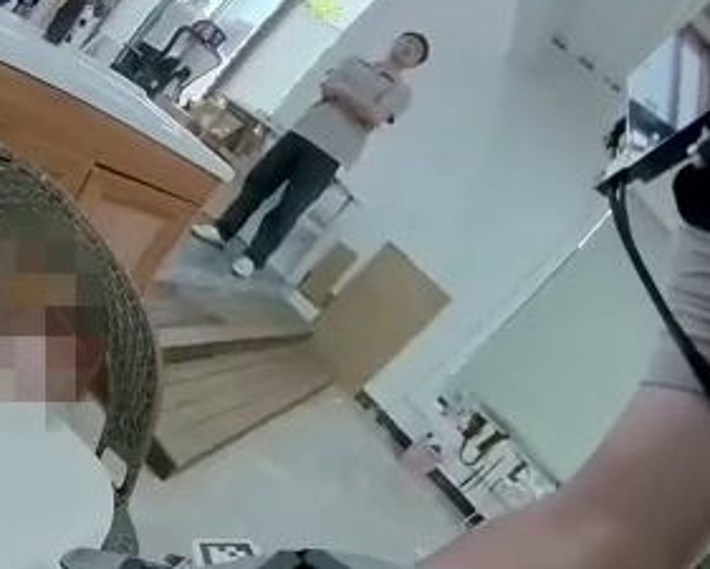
Query: From where the camera is, is the spot at pixel x=231, y=213 the more distant one compared to the spot at pixel x=46, y=122? Yes or no?
Result: yes
Query: The spot at pixel x=64, y=89 and the spot at pixel x=476, y=474: which of them is farther from the lens?
Result: the spot at pixel x=476, y=474
Query: So how far away from us is the spot at pixel x=397, y=183 in this picture?
Result: 9.6 ft
